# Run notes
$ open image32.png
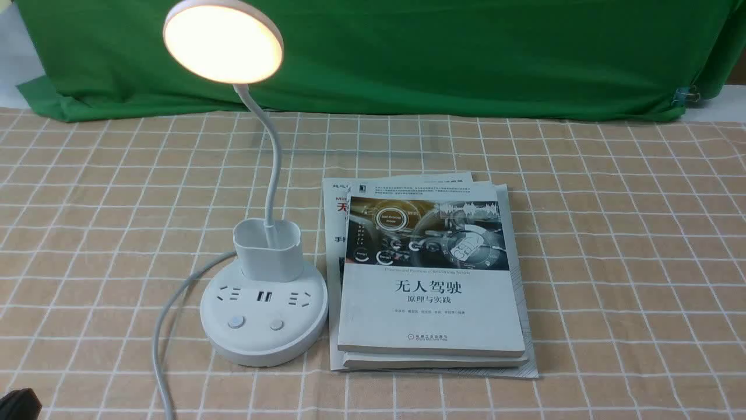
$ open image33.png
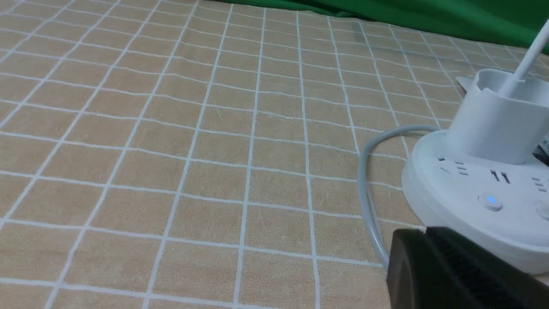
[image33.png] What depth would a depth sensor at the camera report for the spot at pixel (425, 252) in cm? 10.1 centimeters
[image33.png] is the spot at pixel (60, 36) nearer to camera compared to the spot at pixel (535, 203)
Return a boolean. false
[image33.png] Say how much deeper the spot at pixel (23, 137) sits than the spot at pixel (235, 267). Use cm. 6.6 centimeters
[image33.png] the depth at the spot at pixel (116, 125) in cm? 34.3 centimeters
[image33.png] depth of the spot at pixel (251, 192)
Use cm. 30.2 centimeters
